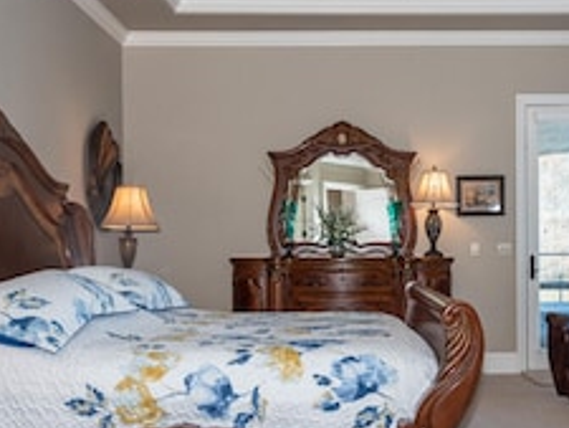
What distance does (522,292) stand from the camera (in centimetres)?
642

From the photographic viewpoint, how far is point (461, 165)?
21.3ft

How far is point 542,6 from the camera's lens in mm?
5905

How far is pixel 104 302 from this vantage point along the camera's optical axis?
3756mm

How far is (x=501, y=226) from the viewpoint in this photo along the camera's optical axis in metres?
6.45

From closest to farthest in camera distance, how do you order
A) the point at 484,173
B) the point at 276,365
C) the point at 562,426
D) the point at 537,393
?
the point at 276,365 < the point at 562,426 < the point at 537,393 < the point at 484,173

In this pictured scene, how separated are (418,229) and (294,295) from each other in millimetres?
1150

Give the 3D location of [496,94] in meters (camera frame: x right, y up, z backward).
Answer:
(1.77, 0.98, -6.48)

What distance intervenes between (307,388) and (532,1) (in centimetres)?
410

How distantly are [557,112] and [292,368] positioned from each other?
14.2 ft

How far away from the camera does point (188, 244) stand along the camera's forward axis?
6.69 m

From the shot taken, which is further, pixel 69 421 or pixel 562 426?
pixel 562 426

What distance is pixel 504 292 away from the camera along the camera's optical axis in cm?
645

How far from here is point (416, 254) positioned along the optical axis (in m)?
6.45

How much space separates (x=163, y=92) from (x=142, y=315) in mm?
3120

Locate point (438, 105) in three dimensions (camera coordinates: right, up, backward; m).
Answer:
(1.29, 0.89, -6.52)

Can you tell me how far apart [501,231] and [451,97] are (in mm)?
1185

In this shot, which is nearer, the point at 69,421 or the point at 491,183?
the point at 69,421

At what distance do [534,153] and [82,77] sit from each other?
11.6ft

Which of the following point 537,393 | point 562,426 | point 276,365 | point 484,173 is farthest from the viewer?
point 484,173

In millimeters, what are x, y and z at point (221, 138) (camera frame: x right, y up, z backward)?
(-490, 613, -6686)

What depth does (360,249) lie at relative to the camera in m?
6.47

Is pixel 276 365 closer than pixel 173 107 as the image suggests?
Yes
